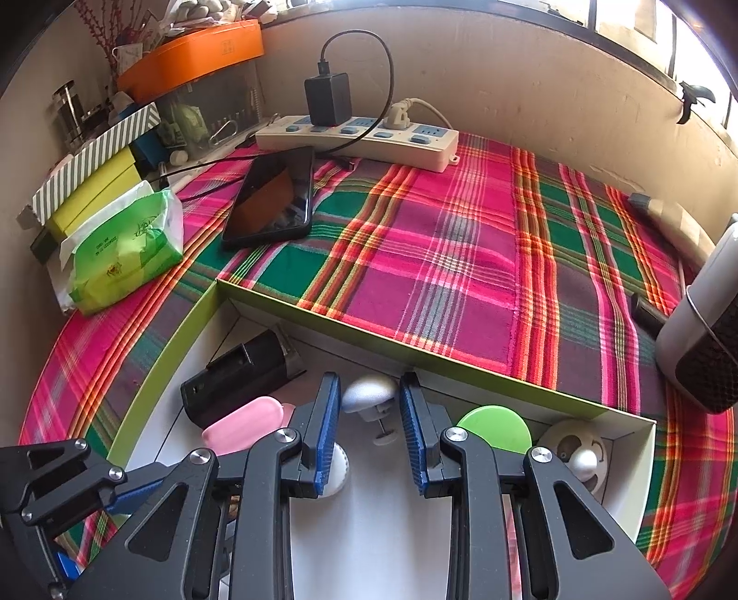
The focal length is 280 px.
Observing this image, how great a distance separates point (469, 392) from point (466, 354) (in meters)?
0.030

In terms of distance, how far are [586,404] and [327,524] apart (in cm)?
12.4

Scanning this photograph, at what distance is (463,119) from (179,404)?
460mm

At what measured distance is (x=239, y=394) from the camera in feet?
0.390

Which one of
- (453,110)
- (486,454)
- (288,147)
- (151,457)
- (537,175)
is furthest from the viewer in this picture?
(453,110)

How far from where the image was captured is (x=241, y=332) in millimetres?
158

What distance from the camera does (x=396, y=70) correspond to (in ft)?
1.005

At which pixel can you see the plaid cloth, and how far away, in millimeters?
(438, 259), 183 millimeters

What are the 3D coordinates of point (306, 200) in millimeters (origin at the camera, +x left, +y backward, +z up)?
(50, -218, 90)

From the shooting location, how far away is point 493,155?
282 millimetres

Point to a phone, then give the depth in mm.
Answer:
[272, 201], 223 mm

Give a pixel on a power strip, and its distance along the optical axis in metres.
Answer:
(363, 144), 0.263 metres

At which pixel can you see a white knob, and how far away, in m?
(369, 393), 0.107 m

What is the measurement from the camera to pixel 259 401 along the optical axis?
0.359ft

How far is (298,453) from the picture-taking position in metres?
0.075

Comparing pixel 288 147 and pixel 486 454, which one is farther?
pixel 288 147

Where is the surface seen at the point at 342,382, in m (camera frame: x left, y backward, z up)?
(0.012, -0.138, -0.036)

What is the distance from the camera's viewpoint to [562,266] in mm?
177

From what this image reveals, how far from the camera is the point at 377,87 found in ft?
1.112

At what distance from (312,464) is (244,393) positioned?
2.55 inches

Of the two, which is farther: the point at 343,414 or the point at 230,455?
the point at 343,414
